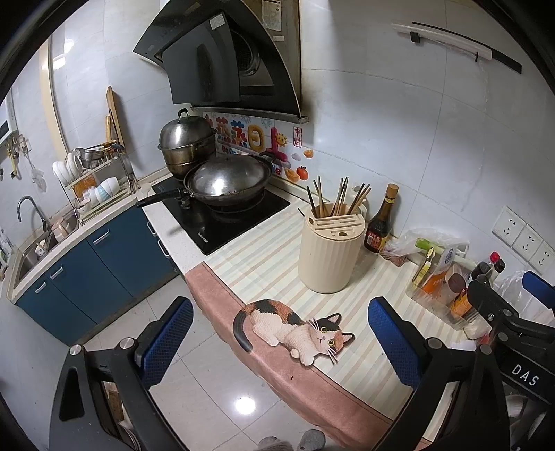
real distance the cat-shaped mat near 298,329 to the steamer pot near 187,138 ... 88.0 cm.
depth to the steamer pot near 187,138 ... 82.4 cm.
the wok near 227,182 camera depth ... 70.0 cm.
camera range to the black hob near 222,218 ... 78.6 cm.
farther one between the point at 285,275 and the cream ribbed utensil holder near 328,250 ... The point at 285,275.
